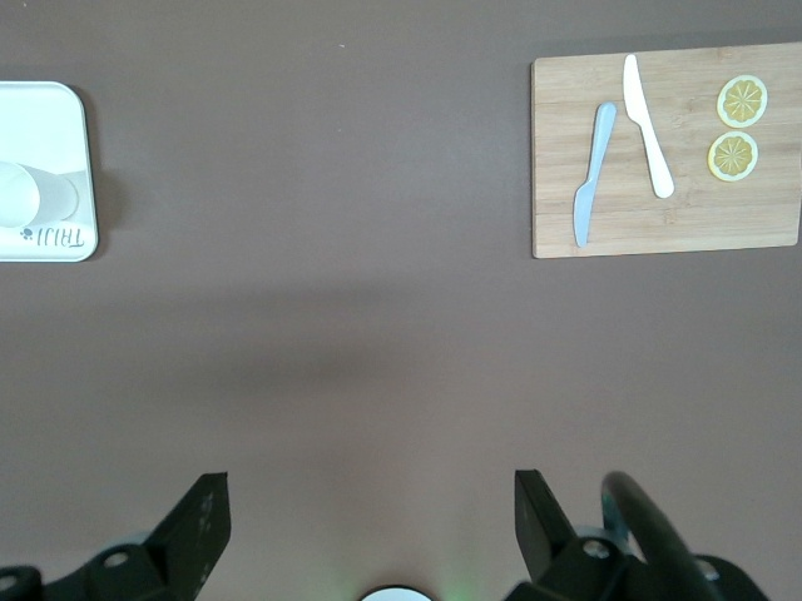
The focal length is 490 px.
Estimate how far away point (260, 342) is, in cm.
65.3
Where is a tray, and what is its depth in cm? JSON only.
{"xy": [50, 124], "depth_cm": 60.1}
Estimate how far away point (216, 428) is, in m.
0.68
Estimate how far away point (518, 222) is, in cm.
61.9
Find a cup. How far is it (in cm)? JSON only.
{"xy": [19, 194], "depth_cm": 61.1}
